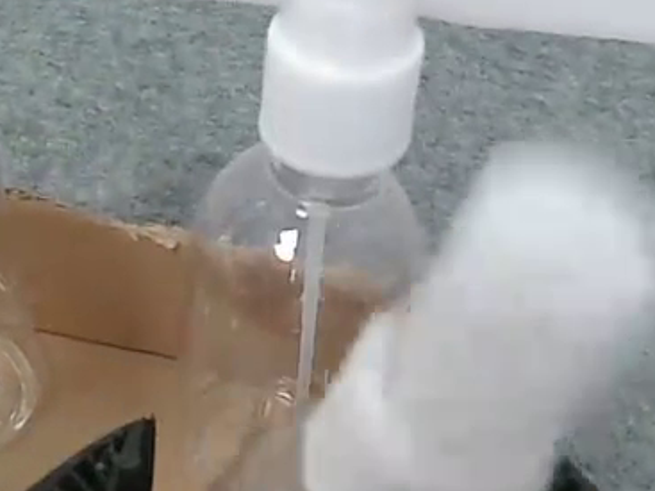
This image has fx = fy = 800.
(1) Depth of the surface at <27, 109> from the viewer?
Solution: About 0.362 metres.
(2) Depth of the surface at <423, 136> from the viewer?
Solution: About 0.393 metres.
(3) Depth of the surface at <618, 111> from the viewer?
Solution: About 0.417 metres.
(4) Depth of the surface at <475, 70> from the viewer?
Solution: About 0.422 metres.
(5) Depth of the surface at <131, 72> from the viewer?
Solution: About 0.388 metres.
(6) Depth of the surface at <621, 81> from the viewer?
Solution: About 0.432 metres.
